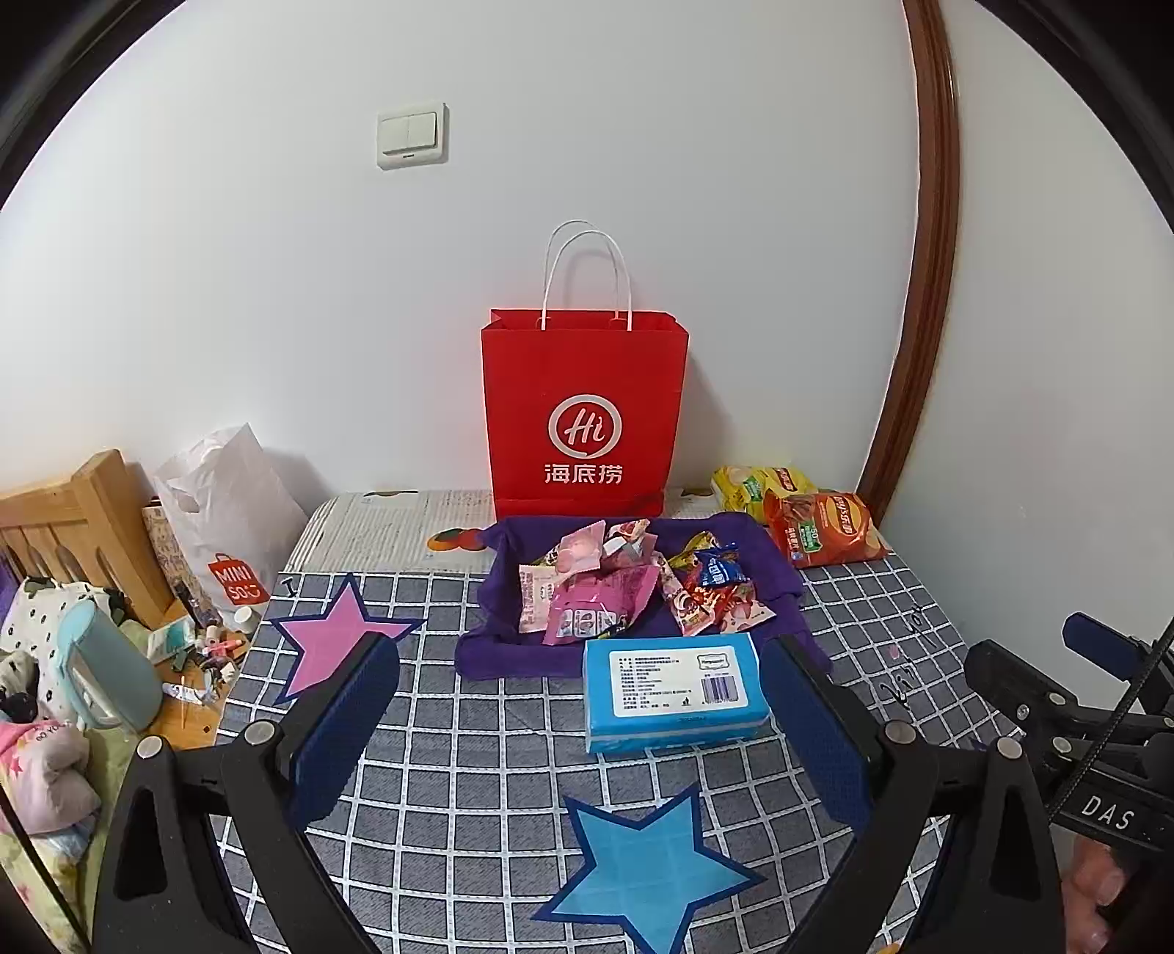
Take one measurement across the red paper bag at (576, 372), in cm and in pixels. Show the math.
Actual size ≈ 22.3 cm
Endpoints: (484, 373), (684, 371)
Size in the image = √((684 − 484)² + (373 − 371)²) = 200 px
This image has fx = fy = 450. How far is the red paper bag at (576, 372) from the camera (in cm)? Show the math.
Distance from the camera = focal length × actual size / size in the image = 450 × 22.3 / 200 = 50.2 cm
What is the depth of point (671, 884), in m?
0.244
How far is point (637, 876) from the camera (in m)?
0.252
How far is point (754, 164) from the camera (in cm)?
43.9
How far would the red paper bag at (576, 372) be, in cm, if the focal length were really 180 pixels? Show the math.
Distance from the camera = focal length × actual size / size in the image = 180 × 22.3 / 200 = 20.1 cm
